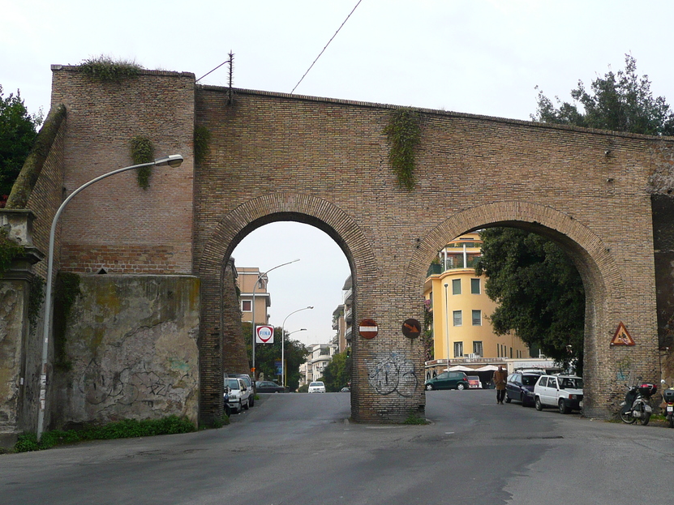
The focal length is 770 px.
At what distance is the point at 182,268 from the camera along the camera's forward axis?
1832 cm

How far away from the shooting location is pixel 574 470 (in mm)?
10006

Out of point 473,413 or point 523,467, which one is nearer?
point 523,467

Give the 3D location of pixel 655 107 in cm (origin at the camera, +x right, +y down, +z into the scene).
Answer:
(1622, -739, 3879)

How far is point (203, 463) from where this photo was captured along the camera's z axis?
11557 mm

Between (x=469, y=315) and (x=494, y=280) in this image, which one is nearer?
(x=494, y=280)

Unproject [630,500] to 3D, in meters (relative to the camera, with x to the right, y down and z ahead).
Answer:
(3.05, 2.58, 7.80)

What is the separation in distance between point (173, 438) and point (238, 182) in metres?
6.65

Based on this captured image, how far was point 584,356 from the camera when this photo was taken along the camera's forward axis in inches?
873

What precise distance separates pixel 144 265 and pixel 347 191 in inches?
212

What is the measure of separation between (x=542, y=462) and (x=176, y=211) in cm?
1104

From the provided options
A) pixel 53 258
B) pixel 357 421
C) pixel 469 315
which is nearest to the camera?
pixel 53 258

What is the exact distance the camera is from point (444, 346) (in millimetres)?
66760

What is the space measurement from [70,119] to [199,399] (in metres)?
7.38

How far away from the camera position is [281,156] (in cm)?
1971

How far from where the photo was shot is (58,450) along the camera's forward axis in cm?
1466

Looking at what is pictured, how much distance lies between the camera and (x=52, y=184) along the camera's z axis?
1762cm

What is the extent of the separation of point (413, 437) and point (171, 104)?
9911mm

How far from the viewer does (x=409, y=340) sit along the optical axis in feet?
63.7

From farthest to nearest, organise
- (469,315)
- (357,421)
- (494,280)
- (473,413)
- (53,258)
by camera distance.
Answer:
(469,315) → (494,280) → (473,413) → (357,421) → (53,258)

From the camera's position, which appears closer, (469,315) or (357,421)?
(357,421)

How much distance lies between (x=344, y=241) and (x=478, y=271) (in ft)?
42.2

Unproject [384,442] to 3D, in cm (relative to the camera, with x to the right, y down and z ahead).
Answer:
(92, 364, 1462)
